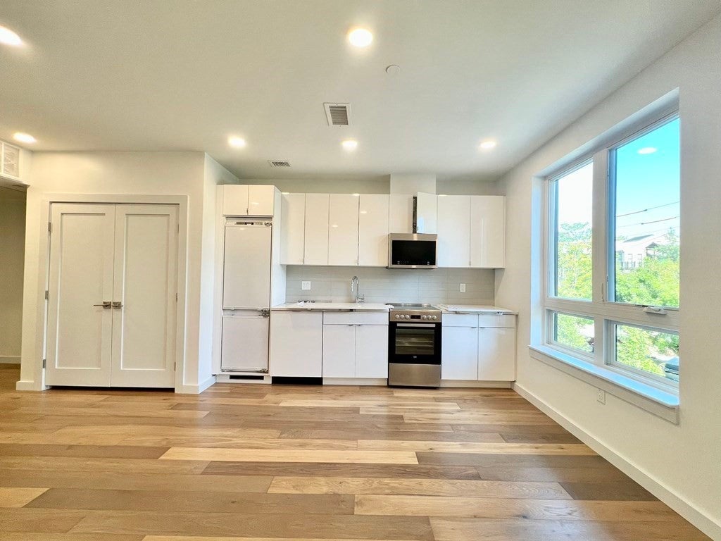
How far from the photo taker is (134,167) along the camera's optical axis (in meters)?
3.47

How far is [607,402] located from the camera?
89.0 inches

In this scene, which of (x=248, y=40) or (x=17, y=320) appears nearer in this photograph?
(x=248, y=40)

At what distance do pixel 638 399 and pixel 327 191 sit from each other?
12.5ft

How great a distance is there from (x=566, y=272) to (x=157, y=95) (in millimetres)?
3789

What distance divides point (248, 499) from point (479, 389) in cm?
277

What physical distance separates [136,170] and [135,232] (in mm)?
670

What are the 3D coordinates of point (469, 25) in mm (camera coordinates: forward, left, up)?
(1676, -574, 1292)

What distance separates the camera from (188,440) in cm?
243

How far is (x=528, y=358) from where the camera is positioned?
134 inches

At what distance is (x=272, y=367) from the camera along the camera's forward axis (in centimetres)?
372

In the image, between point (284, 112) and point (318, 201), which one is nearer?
point (284, 112)

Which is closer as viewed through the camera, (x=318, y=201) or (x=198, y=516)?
(x=198, y=516)

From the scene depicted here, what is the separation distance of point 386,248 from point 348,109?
6.25ft

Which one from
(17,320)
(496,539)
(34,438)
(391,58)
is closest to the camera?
(496,539)

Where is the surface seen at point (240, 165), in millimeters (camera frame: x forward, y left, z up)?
(3918, 1482, 1299)

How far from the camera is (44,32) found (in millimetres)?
1771

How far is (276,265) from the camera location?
3.86 meters

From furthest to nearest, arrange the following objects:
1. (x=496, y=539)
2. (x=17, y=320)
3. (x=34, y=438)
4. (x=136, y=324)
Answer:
1. (x=17, y=320)
2. (x=136, y=324)
3. (x=34, y=438)
4. (x=496, y=539)

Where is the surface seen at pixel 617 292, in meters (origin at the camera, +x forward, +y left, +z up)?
(2.40, -1.94, -0.17)

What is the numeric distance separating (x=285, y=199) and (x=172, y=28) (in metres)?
2.37

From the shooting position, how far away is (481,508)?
1.74 meters

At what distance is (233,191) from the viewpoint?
3750 mm
